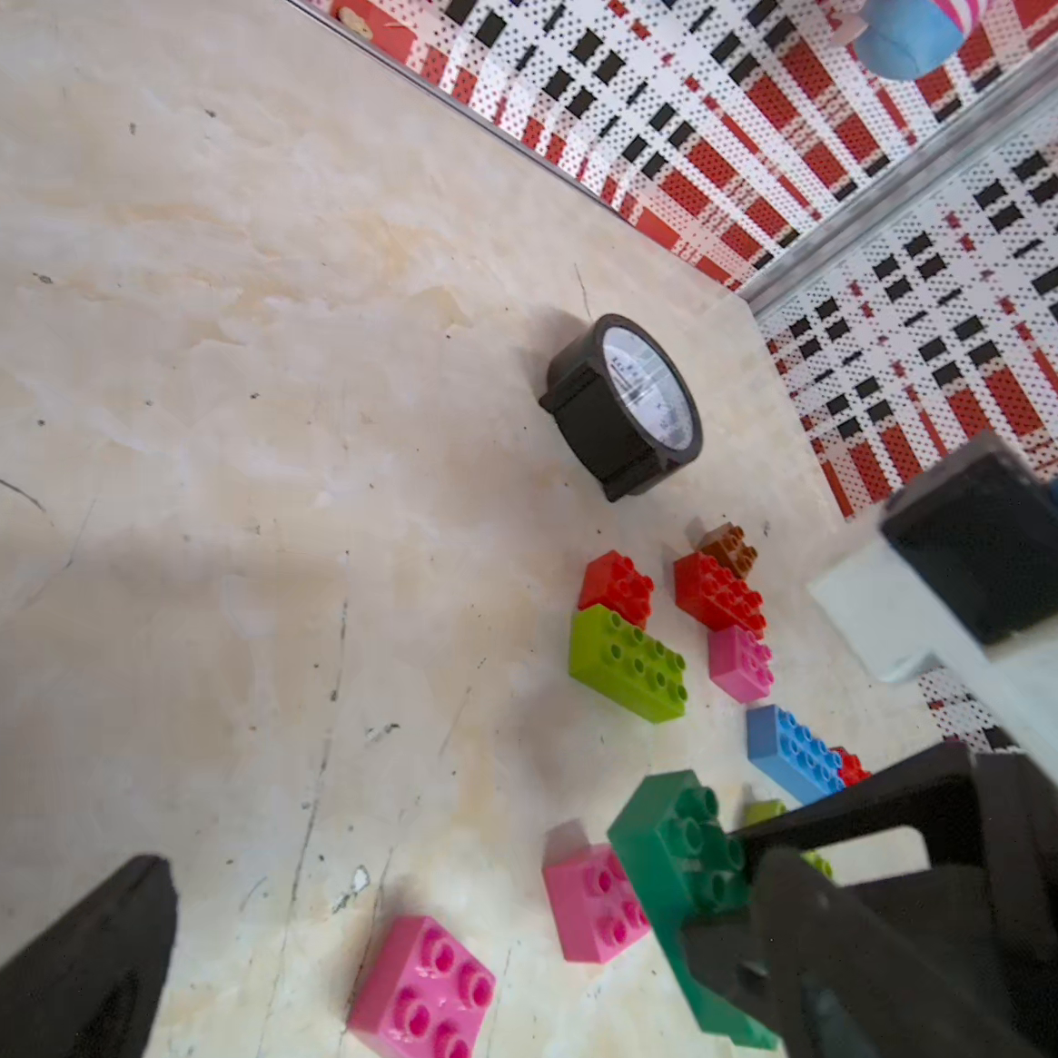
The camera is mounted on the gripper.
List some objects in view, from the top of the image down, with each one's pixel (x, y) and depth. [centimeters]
- black round gauge: [618, 400], 35.6 cm
- brown toy brick: [726, 544], 41.2 cm
- red toy brick: [612, 580], 32.0 cm
- red toy brick: [705, 589], 37.4 cm
- lime green toy brick: [610, 656], 28.8 cm
- pink toy brick: [737, 660], 36.5 cm
- blue toy brick: [779, 746], 35.6 cm
- lime green toy brick: [668, 840], 18.5 cm
- pink toy brick: [598, 914], 22.9 cm

